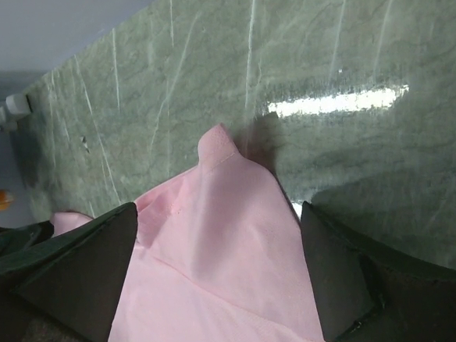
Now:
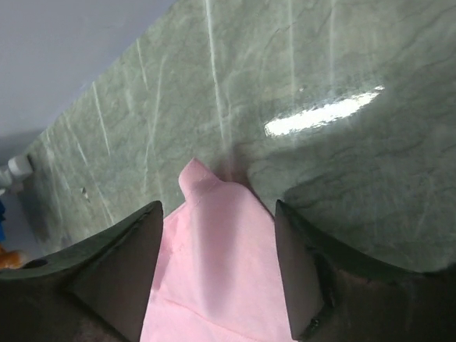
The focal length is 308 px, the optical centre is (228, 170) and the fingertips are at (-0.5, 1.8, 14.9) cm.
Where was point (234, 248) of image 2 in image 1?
[238, 220]
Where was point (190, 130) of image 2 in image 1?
[211, 94]
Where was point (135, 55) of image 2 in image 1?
[166, 6]
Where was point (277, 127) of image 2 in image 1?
[306, 105]
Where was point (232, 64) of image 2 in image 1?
[271, 33]
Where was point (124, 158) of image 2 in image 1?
[134, 113]
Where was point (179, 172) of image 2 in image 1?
[194, 136]
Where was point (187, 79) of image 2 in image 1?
[218, 41]
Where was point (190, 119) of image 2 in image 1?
[214, 83]
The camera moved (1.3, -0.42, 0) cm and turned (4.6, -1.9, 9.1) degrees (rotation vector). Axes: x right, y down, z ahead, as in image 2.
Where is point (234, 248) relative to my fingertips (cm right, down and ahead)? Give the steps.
Match in image 1: (238, 220)
Lens distortion: small
Without the rotation = (238, 220) rotated by (-4.6, 1.9, -9.1) degrees = (258, 243)
Parallax in x = 258 - 234 = 24 px
Pixels from centre = 258 - 228 = 30 px
Depth = (focal length * move right - pixels from centre * move ahead) / parallax = (308 * 1.3 - 30 * 0) / 24 = (400.4 - 0) / 24 = 400.4 / 24 = 16.7 cm
Right of the camera = (x - centre x) * depth / focal length = (234 - 228) * 16.7 / 308 = 0.3 cm
Down from the camera = (y - centre y) * depth / focal length = (248 - 170) * 16.7 / 308 = 4.2 cm
From the fingertips = (right, down, depth) - fingertips = (0.3, 4.2, 16.7) - (-0.5, 1.8, 14.9) = (0.8, 2.4, 1.8) cm
Between the fingers? no
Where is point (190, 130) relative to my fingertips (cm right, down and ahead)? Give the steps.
Match in image 1: (211, 94)
Lens distortion: small
Without the rotation = (211, 94) rotated by (-4.6, 1.9, -9.1) degrees = (212, 123)
Parallax in x = 212 - 190 = 22 px
Pixels from centre = 212 - 228 = -16 px
Depth = (focal length * move right - pixels from centre * move ahead) / parallax = (308 * 1.3 - (-16) * 0) / 22 = (400.4 - 0) / 22 = 400.4 / 22 = 18.2 cm
Right of the camera = (x - centre x) * depth / focal length = (190 - 228) * 18.2 / 308 = -2.2 cm
Down from the camera = (y - centre y) * depth / focal length = (130 - 170) * 18.2 / 308 = -2.4 cm
From the fingertips = (right, down, depth) - fingertips = (-2.2, -2.4, 18.2) - (-0.5, 1.8, 14.9) = (-1.7, -4.2, 3.3) cm
Between the fingers? no
